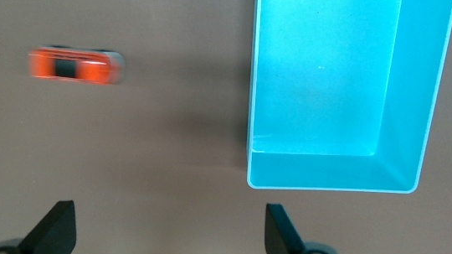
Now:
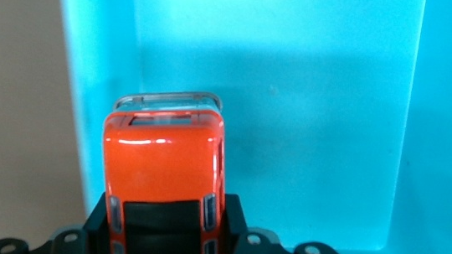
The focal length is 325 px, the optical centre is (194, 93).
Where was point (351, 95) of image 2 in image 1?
[360, 71]
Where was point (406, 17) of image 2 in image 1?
[388, 32]
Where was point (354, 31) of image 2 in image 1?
[363, 39]
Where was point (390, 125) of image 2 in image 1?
[379, 87]
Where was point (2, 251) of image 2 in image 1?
on the gripper
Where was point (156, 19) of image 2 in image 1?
[264, 30]
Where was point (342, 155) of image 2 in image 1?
[354, 102]
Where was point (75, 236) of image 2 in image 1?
on the gripper
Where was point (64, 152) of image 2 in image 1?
[205, 100]
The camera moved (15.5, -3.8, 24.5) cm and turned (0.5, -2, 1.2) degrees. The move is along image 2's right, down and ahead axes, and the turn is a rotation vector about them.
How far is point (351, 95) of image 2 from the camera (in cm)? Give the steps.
In image 1: (360, 71)
Lens distortion: small
With the camera's turn undone = (360, 71) rotated by (-0.5, 2, -1.2) degrees = (374, 70)
Shift in y = 70 - 95 = -25 px
Pixels from centre = 70 - 93 = -23 px
Depth = (focal length * move down - pixels from centre * move ahead) / shift = (325 * (-3.8) - (-23) * 24.5) / (-25) = (-1235 - (-563.5)) / (-25) = -671.5 / (-25) = 26.9 cm
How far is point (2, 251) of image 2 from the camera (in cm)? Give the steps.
In image 1: it moves with the camera, so can't triangulate
Depth ~ 10.5 cm
